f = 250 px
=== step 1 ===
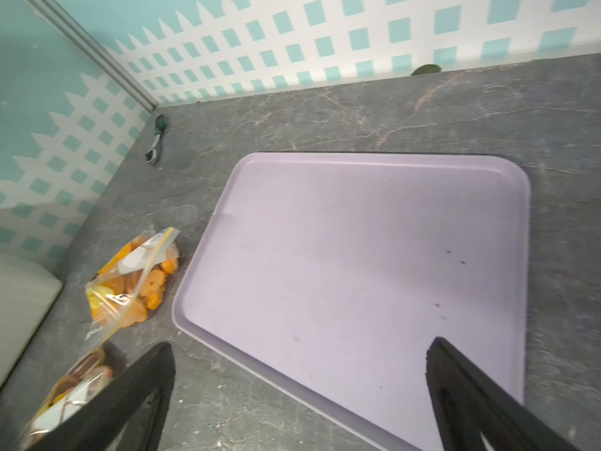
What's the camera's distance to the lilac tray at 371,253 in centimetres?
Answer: 28.7 centimeters
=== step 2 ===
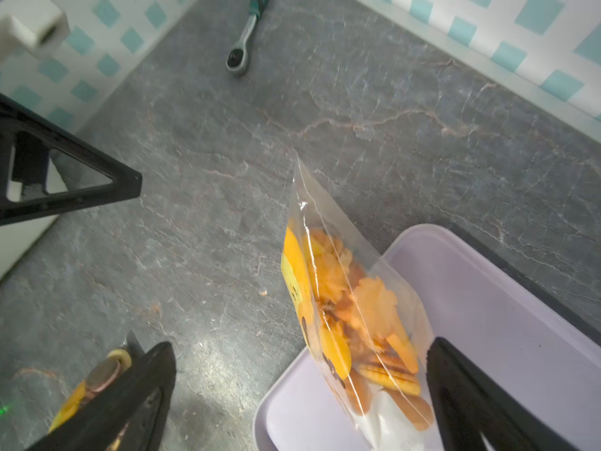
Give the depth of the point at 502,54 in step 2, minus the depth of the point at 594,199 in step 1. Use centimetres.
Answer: 6.7 centimeters
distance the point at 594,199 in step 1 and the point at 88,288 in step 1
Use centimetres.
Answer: 59.3 centimeters
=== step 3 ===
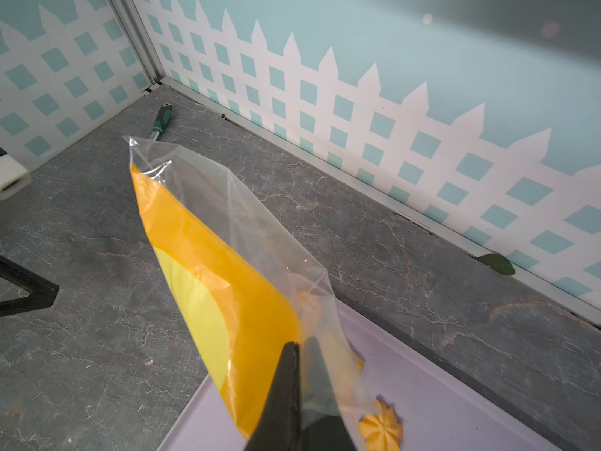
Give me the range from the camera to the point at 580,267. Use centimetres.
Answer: 32.4 centimeters
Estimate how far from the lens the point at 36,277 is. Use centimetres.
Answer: 19.0 centimeters
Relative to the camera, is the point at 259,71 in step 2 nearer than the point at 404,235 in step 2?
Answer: No
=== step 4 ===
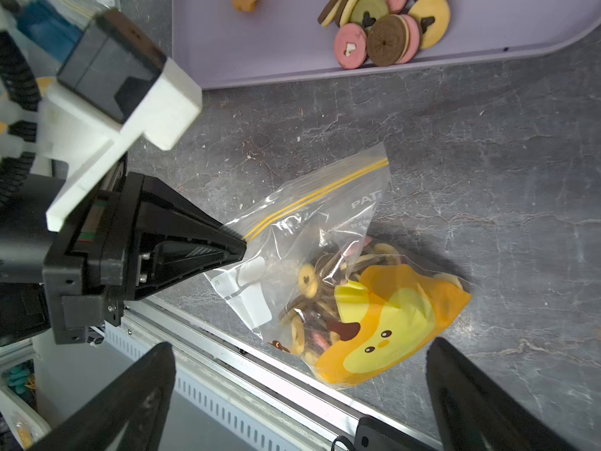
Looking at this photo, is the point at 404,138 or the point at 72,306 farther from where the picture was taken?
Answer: The point at 404,138
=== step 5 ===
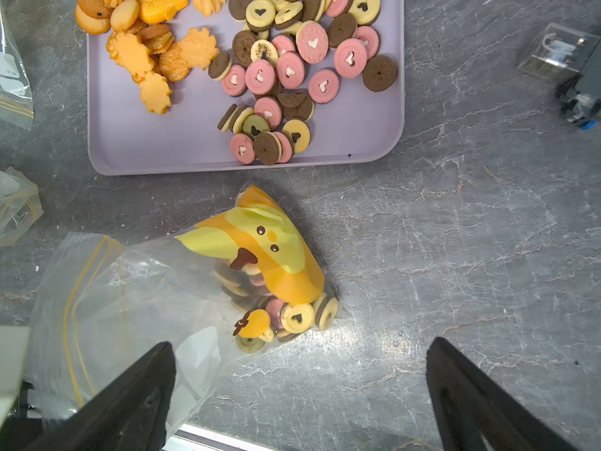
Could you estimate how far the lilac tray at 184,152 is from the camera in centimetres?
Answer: 30.1 centimeters
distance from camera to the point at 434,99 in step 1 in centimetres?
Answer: 34.0 centimeters
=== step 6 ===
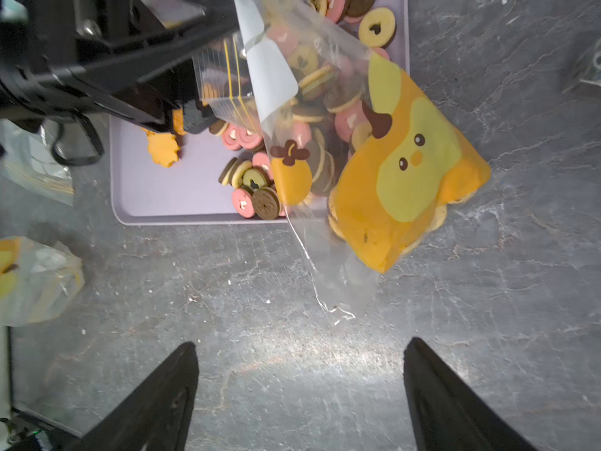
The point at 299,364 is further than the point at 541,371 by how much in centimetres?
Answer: 7.2 centimeters
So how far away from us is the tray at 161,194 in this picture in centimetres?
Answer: 32.7 centimeters
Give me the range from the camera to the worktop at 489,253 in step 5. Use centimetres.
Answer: 23.2 centimeters
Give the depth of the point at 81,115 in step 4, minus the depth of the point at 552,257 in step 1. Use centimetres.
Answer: -11.9 centimeters
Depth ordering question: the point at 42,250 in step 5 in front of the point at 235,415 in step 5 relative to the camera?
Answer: No
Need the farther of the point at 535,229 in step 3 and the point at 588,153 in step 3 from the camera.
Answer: The point at 535,229 in step 3
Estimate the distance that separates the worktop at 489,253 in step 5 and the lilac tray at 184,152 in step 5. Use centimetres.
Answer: 33.7 centimeters
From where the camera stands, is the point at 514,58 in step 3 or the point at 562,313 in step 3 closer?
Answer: The point at 514,58 in step 3
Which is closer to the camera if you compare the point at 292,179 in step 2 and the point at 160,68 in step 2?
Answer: The point at 292,179 in step 2
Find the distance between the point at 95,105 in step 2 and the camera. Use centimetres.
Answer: 41.7 centimeters
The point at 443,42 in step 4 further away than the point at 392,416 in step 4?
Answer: No
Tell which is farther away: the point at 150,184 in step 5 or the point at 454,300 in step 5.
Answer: The point at 150,184 in step 5
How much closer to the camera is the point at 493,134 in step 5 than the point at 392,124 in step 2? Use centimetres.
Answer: 6.3 centimeters
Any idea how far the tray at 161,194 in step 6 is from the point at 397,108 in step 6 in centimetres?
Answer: 29.8 centimeters
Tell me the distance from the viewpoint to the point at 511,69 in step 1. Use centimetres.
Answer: 31.1 centimeters
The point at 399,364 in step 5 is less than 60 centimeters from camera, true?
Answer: Yes
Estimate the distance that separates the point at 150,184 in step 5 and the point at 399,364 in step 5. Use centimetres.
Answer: 34.4 centimeters
